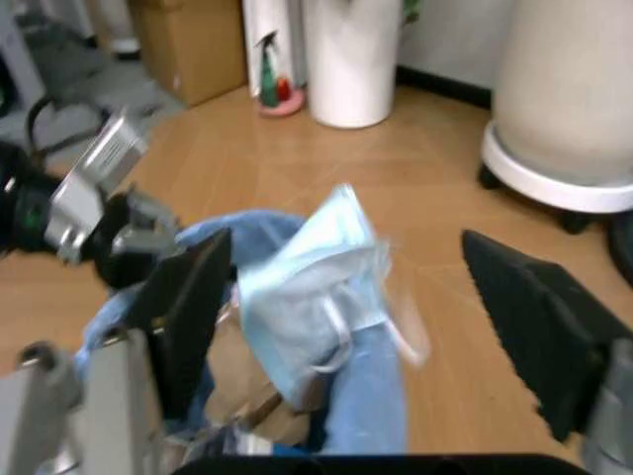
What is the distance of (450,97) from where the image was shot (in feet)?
4.621

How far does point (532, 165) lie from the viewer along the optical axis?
813mm

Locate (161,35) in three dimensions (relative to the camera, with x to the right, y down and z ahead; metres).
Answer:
(-0.668, -0.669, 1.387)

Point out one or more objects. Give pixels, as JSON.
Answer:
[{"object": "pale-blue face mask", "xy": [314, 293]}]

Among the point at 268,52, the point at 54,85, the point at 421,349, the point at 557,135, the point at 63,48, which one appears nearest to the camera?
the point at 421,349

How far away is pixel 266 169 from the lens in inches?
43.35

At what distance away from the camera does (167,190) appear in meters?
1.047

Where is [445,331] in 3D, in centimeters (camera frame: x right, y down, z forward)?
(27.0, 14.2, 65.5)

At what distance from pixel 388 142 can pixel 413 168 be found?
6.20 inches

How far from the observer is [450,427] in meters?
0.535

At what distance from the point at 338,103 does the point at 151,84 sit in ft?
2.733

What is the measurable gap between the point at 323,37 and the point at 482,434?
1.021m

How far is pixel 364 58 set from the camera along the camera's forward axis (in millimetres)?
1130

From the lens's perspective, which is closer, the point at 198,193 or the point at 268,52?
the point at 198,193

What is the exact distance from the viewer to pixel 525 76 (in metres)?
0.760

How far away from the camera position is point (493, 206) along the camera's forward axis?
2.984 ft

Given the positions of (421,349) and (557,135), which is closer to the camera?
(421,349)

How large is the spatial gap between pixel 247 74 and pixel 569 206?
1.388 meters
